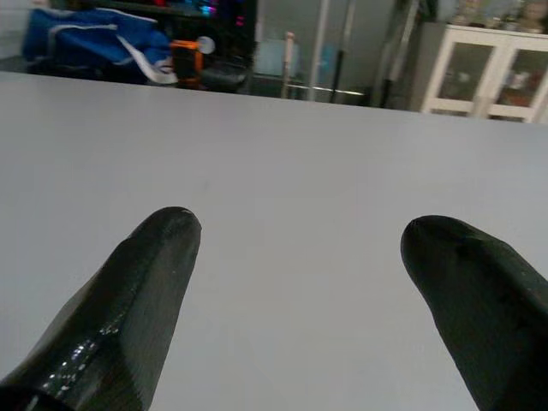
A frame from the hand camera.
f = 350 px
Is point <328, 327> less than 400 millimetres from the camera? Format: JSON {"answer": true}
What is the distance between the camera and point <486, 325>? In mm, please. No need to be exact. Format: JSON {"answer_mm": 69}
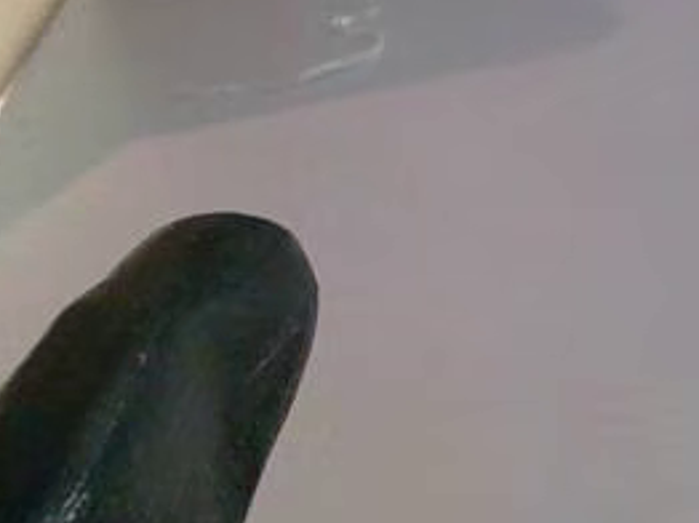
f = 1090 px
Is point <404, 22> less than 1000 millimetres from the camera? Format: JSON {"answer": true}
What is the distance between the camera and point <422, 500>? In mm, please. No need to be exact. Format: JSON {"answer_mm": 274}
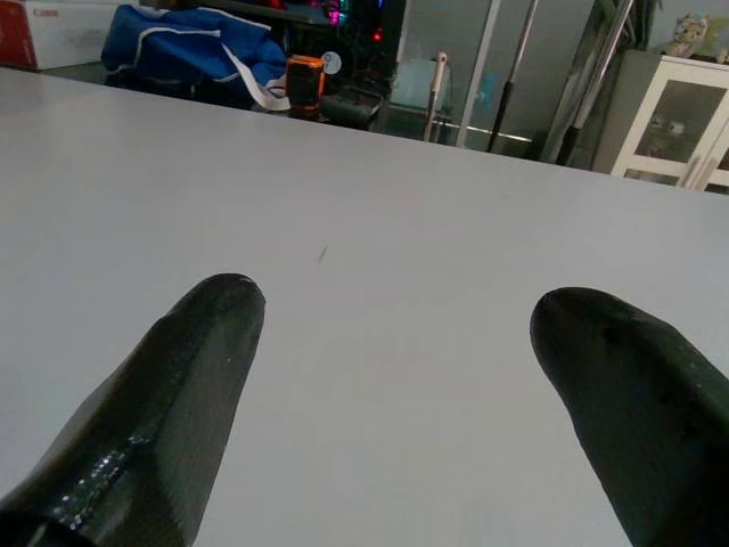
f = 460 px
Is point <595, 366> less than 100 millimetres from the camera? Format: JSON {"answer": true}
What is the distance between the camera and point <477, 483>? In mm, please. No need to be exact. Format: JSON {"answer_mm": 193}
